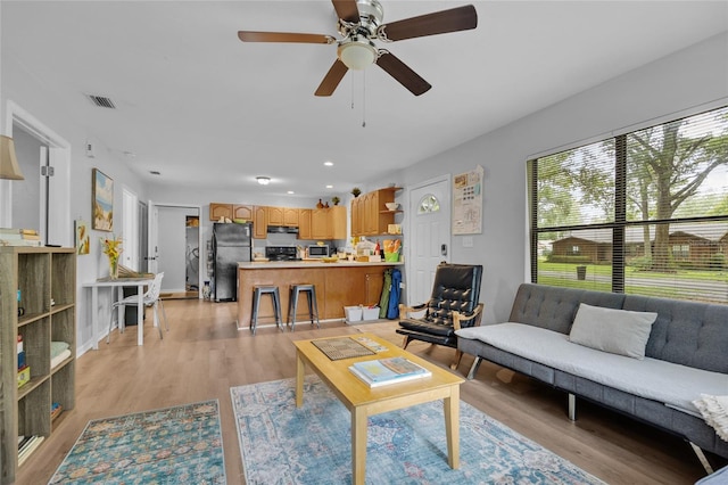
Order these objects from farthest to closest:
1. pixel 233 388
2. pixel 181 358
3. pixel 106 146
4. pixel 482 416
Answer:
pixel 106 146
pixel 181 358
pixel 233 388
pixel 482 416

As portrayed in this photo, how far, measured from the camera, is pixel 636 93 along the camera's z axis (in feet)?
8.64

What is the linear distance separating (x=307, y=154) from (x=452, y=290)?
2855 millimetres

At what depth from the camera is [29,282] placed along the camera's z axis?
6.71ft

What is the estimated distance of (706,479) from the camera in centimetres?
103

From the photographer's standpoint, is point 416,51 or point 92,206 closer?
point 416,51

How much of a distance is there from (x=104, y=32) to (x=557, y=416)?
12.9 feet

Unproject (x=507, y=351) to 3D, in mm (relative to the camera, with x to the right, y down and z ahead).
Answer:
(1113, 840, 2588)

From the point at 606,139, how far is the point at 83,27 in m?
3.92

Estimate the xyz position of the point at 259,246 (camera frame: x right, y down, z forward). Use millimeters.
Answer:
(-2613, 100, 8398)

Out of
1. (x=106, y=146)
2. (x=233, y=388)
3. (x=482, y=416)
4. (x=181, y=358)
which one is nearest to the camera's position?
(x=482, y=416)

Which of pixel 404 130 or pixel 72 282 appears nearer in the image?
pixel 72 282

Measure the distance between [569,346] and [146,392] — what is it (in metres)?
3.26

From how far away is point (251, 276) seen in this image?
4855 millimetres

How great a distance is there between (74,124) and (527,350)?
15.8ft

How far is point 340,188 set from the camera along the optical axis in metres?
7.64

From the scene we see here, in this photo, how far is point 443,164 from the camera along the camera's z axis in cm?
485

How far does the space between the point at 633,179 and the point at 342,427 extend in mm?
2908

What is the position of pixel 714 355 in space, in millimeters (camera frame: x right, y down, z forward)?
(2083, 672, 1986)

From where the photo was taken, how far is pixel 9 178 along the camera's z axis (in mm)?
1972

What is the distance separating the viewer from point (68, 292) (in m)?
2.34

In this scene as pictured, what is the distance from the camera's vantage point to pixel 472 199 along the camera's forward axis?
4.26 m

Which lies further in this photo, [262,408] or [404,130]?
[404,130]
